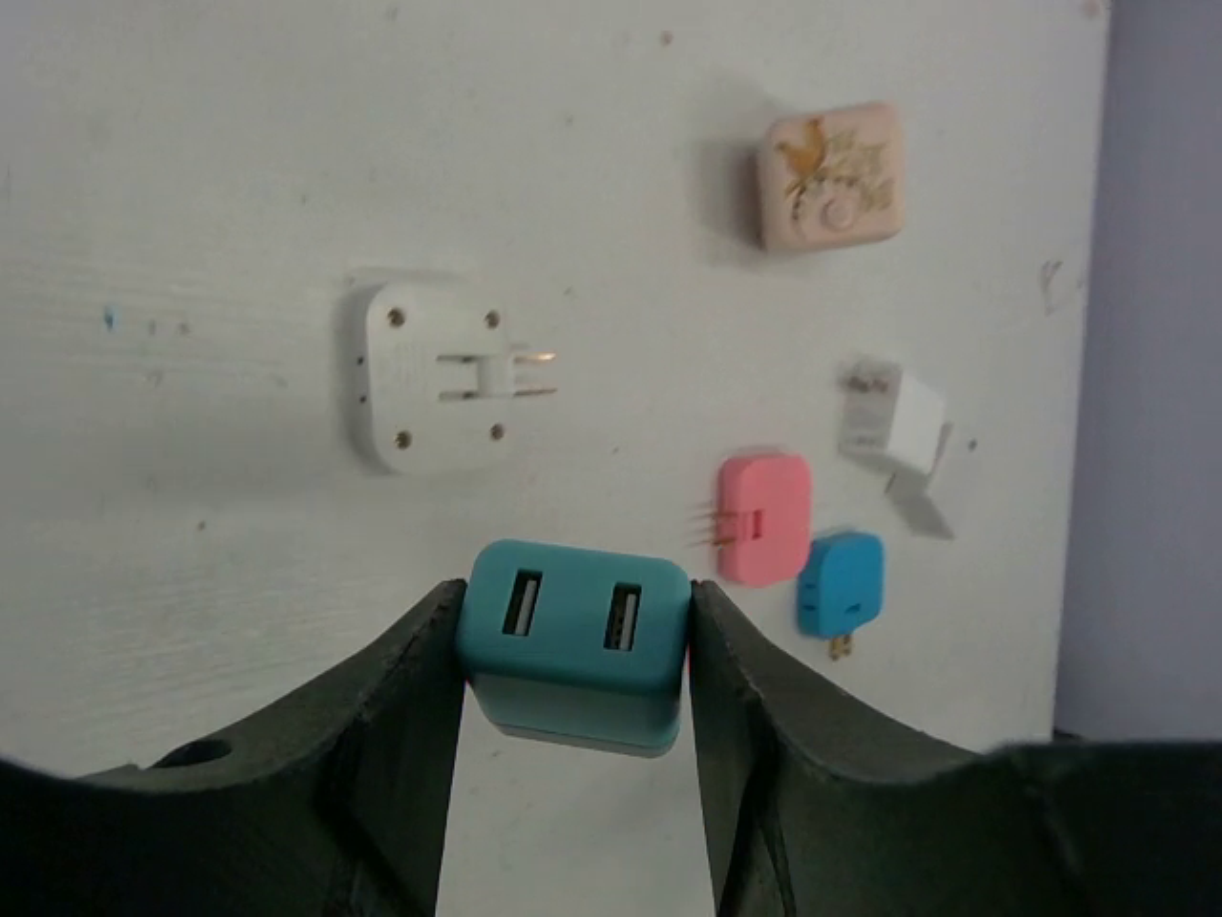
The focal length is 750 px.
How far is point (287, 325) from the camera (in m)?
0.233
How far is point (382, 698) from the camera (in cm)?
8.8
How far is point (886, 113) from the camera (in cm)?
30.9
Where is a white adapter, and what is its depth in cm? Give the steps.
Position in the image: (440, 362)
Endpoints: (454, 283), (454, 469)
Span in pixels = 469 − 283 = 186 px
Actual span ≈ 6.4 cm
Distance = focal length × actual span ÷ span in pixels = 750 × 6.4 ÷ 186 = 25.8 cm
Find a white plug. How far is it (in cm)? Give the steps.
Position in the image: (930, 501)
Endpoints: (907, 523), (979, 451)
Span in pixels = √((979 − 907)² + (523 − 451)²) = 102 px
Actual span ≈ 6.8 cm
Distance = focal length × actual span ÷ span in pixels = 750 × 6.8 ÷ 102 = 50.0 cm
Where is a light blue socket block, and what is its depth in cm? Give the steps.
Position in the image: (554, 686)
Endpoints: (459, 633), (682, 661)
Span in pixels = √((682 − 459)² + (661 − 633)²) = 225 px
Actual span ≈ 3.8 cm
Distance = focal length × actual span ÷ span in pixels = 750 × 3.8 ÷ 225 = 12.7 cm
